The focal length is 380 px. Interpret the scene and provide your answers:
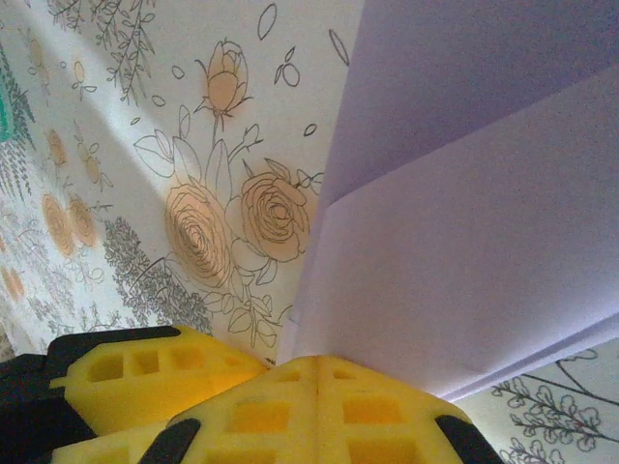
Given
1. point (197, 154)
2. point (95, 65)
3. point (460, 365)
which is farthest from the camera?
point (95, 65)

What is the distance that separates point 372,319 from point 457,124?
0.162 ft

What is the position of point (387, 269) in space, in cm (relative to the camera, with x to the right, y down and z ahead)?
(1.7, 0.9, 8.7)

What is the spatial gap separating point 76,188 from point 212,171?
0.116 metres

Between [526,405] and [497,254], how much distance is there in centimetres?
3.3

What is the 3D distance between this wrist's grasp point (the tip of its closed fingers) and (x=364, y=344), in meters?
0.014

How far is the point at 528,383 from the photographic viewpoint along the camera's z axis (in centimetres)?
7.5

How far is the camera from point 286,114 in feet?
0.306

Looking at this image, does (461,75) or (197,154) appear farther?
(197,154)

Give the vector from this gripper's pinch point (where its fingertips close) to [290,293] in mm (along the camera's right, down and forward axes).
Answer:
(-8, -17, 19)

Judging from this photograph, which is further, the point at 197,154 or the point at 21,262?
the point at 21,262

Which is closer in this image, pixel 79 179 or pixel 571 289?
pixel 571 289

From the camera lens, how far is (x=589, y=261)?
62 millimetres

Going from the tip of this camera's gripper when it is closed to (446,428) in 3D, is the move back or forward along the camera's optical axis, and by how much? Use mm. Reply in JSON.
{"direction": "back", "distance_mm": 34}

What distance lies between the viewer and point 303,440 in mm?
57

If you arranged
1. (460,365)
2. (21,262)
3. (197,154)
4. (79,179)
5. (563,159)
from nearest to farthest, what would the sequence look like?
(563,159) → (460,365) → (197,154) → (79,179) → (21,262)

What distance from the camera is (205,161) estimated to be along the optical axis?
0.119 metres

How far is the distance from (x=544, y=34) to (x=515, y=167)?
0.068ft

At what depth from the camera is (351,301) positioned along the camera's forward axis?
0.315 feet

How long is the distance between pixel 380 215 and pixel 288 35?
0.152ft

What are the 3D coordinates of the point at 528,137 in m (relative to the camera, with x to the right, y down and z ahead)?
(0.036, -0.016, 0.063)

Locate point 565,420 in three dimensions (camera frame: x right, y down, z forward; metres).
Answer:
(0.049, 0.037, 0.073)

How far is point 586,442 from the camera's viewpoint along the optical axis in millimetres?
71

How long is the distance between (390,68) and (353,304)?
0.055 m

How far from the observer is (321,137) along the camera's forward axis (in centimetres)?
8.9

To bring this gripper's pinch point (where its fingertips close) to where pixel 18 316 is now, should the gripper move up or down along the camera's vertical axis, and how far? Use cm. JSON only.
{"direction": "down", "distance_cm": 5.5}

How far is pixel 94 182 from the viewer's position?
17.6 cm
